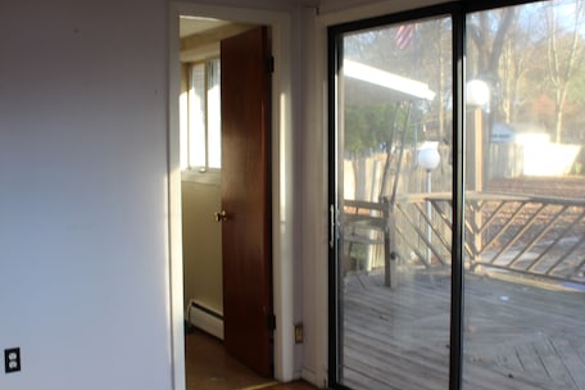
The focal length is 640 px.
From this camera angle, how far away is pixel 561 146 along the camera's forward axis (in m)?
2.48

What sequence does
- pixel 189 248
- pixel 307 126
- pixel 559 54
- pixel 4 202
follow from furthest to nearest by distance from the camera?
pixel 189 248, pixel 307 126, pixel 4 202, pixel 559 54

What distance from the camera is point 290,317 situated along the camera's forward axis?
3.84 meters

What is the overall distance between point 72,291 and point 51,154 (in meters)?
0.69

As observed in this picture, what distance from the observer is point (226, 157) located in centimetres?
415

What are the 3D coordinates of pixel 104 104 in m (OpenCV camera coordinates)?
(-0.95, -0.46, 3.22)

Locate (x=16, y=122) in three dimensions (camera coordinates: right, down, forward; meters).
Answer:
(-1.30, -0.34, 3.02)

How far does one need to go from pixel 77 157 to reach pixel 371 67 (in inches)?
62.2

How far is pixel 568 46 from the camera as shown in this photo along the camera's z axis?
96.1 inches

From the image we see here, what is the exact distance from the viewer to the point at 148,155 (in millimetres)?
3354

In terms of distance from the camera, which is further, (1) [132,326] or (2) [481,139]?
(1) [132,326]

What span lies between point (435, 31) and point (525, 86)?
0.59 metres

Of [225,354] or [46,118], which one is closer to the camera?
[46,118]

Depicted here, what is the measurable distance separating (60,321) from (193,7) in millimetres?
1745

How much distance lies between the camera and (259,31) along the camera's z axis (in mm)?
3744

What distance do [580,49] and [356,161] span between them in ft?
4.61

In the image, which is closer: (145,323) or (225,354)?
(145,323)

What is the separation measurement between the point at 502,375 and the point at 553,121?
117cm

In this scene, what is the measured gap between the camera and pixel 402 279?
3317 millimetres

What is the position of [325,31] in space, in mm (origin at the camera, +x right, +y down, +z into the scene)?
(187, -932, 3594)

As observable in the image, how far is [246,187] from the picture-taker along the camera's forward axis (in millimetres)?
3933

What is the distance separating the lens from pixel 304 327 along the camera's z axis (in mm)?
3866

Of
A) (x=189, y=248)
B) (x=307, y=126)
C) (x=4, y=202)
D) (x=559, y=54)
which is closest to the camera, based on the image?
(x=559, y=54)
